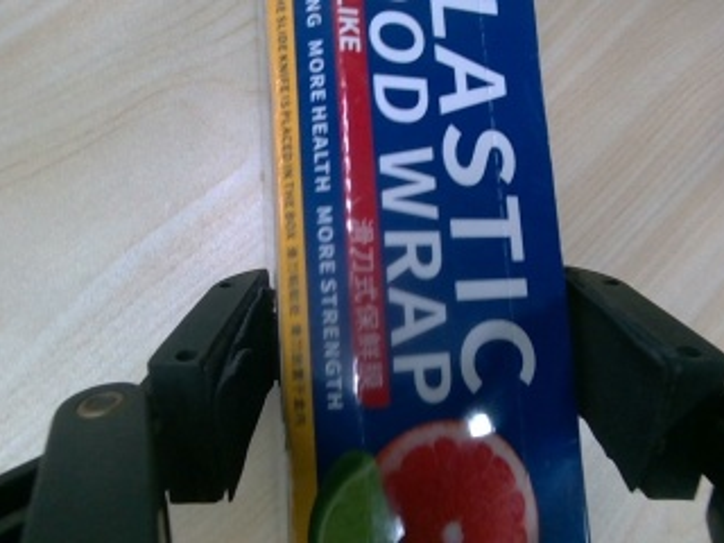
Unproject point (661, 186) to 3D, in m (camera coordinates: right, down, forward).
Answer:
(0.095, -0.027, 0.154)

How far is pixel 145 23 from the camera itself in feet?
0.427

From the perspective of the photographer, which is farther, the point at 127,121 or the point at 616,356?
the point at 127,121

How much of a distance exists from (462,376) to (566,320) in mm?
22

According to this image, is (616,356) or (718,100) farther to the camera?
(718,100)

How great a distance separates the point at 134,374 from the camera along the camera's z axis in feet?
0.396

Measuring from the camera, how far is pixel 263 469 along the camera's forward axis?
0.391 feet

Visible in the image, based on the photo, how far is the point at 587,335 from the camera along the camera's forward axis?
82mm

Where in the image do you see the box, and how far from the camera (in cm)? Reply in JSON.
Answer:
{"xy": [442, 168], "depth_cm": 8.0}

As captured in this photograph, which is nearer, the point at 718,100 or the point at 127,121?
the point at 127,121

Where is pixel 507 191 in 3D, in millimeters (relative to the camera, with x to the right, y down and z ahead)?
(25, -14, 82)

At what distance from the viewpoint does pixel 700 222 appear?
155 millimetres

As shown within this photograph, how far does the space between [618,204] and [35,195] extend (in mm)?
163

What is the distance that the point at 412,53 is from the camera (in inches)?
3.24

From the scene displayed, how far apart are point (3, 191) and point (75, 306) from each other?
0.109ft

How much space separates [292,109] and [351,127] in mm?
10

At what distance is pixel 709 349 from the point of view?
66mm

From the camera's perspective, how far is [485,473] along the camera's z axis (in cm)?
7.3
